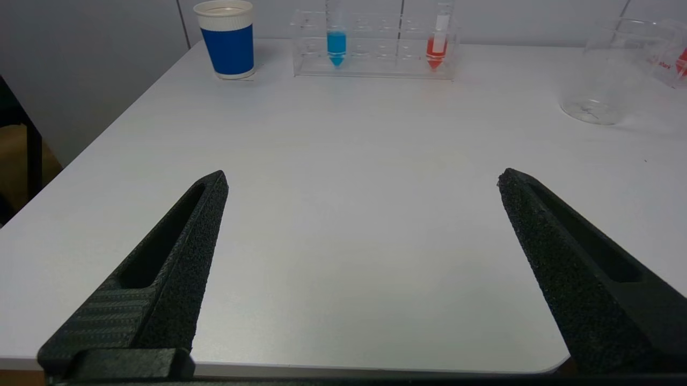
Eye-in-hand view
the camera and the blue tube at [337, 45] more than 1200 millimetres apart? (yes/no)
Answer: No
Q: distance between point [279, 195] and the blue tube at [337, 45]?
Answer: About 285 millimetres
For my depth test, please say which of point [279, 195] and point [212, 98] is the farther object.
Answer: Point [212, 98]
Identify whichever of point [377, 347] and point [79, 62] lies farther from the camera.
Answer: Point [79, 62]
Can you estimate how far point [483, 57] is from point [26, 256]?
Answer: About 653 millimetres
Is point [483, 57] more remote from the camera than point [79, 357]? (yes/no)
Answer: Yes
What is the distance between point [79, 62] and point [377, 347], measured point to point?
Answer: About 862 millimetres
What's the camera's distance to point [26, 256]?
Answer: About 266 millimetres
